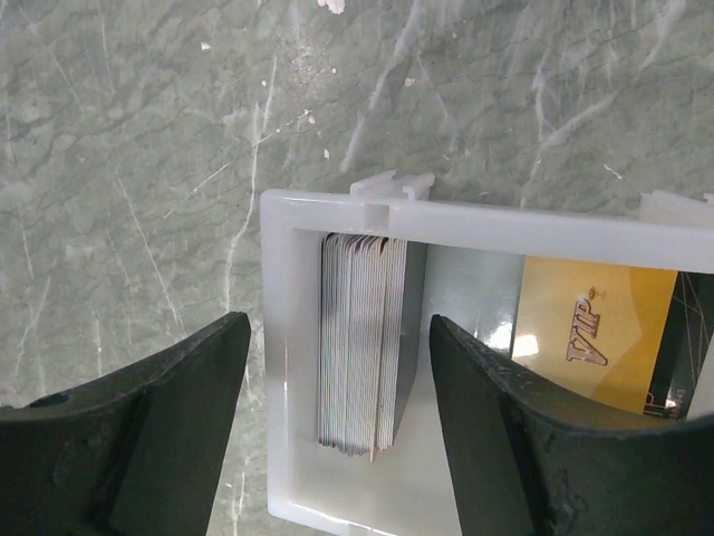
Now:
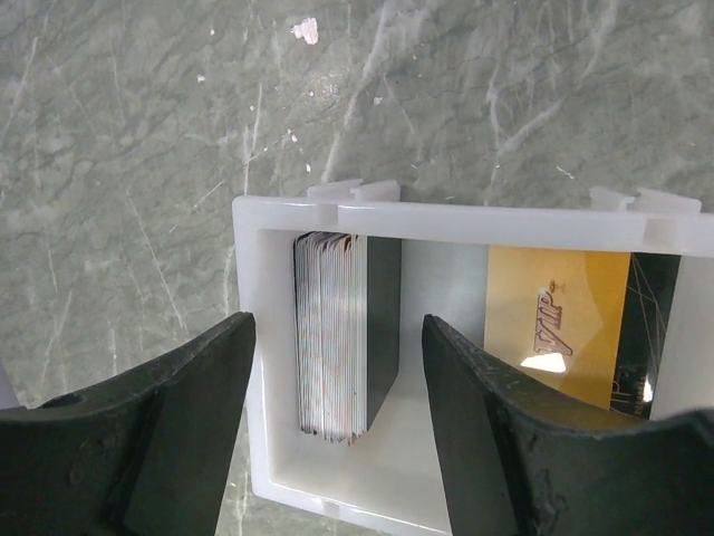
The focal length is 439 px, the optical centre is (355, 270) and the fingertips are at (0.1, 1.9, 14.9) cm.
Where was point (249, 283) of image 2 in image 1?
[275, 284]
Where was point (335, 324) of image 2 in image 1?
[364, 331]
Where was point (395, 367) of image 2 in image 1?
[412, 372]
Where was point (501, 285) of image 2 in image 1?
[537, 291]
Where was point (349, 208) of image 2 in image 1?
[397, 209]
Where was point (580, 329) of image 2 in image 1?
[618, 339]
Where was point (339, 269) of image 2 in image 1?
[372, 273]
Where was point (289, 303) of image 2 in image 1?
[314, 306]
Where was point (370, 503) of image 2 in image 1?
[397, 524]
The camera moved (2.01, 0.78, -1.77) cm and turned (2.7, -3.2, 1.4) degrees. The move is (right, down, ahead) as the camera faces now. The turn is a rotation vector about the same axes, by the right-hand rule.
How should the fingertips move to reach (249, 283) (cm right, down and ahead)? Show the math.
Same point in image 1: (275, 284)
Lens distortion: small
Without the rotation = (275, 284) rotated by (-2.7, 3.2, -1.4) degrees = (301, 306)
Disparity in x = 301 − 249 = 52 px
Pixels from centre = 301 − 355 = -54 px
Depth = (focal length × move right − pixels from centre × move ahead) / disparity = (439 × 2.01 − (-54) × (-1.77)) / 52 = (882.39 − 95.58) / 52 = 786.81 / 52 = 15.1 cm
Right of the camera = (x − centre x) × depth / focal length = (249 − 355) × 15.1 / 439 = -3.6 cm
Down from the camera = (y − centre y) × depth / focal length = (283 − 270) × 15.1 / 439 = 0.4 cm
Offset = (right, down, depth) − fingertips = (-3.6, 0.4, 15.1) − (0.1, 1.9, 14.9) = (-3.7, -1.5, 0.2) cm
Between the fingers? maybe
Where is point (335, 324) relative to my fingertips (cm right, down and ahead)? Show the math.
Same point in image 1: (364, 331)
Lens distortion: small
Without the rotation = (364, 331) rotated by (-2.7, 3.2, -1.4) degrees = (391, 352)
Disparity in x = 391 − 335 = 56 px
Pixels from centre = 391 − 355 = 36 px
Depth = (focal length × move right − pixels from centre × move ahead) / disparity = (439 × 2.01 − 36 × (-1.77)) / 56 = (882.39 − (-63.72)) / 56 = 946.11 / 56 = 16.9 cm
Right of the camera = (x − centre x) × depth / focal length = (335 − 355) × 16.9 / 439 = -0.8 cm
Down from the camera = (y − centre y) × depth / focal length = (324 − 270) × 16.9 / 439 = 2.1 cm
Offset = (right, down, depth) − fingertips = (-0.8, 2.1, 16.9) − (0.1, 1.9, 14.9) = (-0.9, 0.2, 2.0) cm
Between the fingers? maybe
